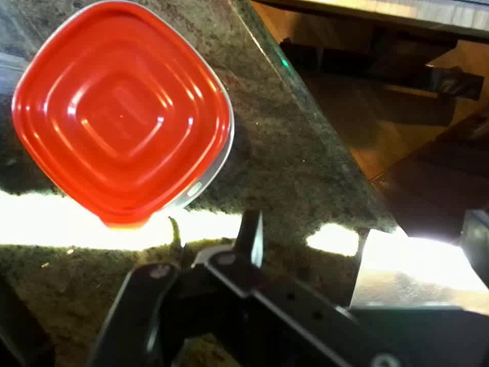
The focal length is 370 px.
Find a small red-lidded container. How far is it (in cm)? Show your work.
Location: (120, 112)
Edge pixels: (47, 39), (200, 193)
Span in pixels = sqrt((200 - 47)^2 + (193 - 39)^2) = 217 px
Physical span: about 16.8 cm
Distance = focal length * physical span / span in pixels = 370 * 16.8 / 217 = 28.6 cm
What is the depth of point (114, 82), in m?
0.31
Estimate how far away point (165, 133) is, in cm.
30.8
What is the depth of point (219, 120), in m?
0.30
